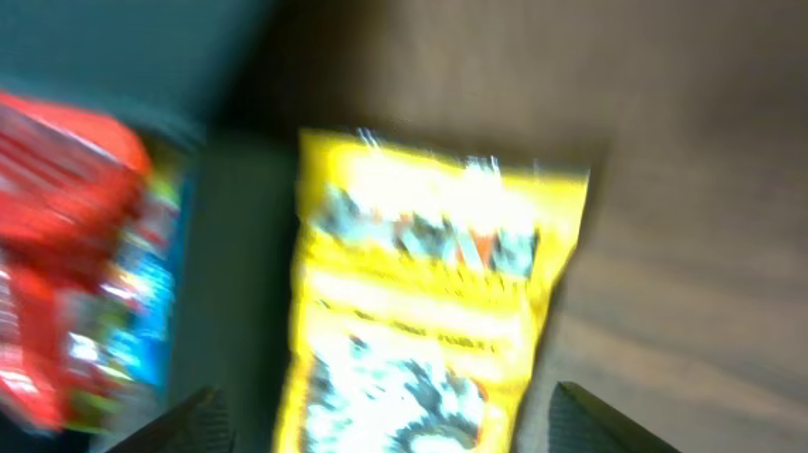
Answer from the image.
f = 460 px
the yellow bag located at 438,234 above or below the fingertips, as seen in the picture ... above
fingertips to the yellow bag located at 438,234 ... 9.2 cm
